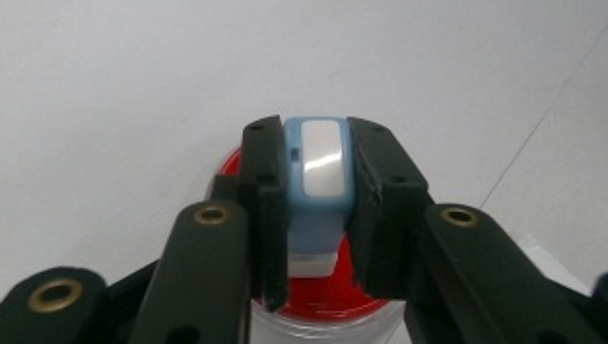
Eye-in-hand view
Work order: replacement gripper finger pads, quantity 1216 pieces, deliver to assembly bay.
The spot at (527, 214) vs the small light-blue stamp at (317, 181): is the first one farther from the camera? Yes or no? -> yes
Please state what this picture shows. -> The picture shows a dark gripper holding a small light-blue and white object above a round red item with a clear rim.
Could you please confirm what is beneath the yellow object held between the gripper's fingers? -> The object held between the fingers is light blue and white rather than yellow, and a round red item lies beneath it.
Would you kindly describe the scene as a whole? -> A dark gripper with brass-coloured fittings at its joints holds a small light-blue object with a white panel on its top. Below it is a round red item with a clear rim, resting on a pale surface. A thin dark line crosses the surface on the right, and the edge of something white is visible near the lower right.
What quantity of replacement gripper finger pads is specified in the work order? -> 1216 pieces
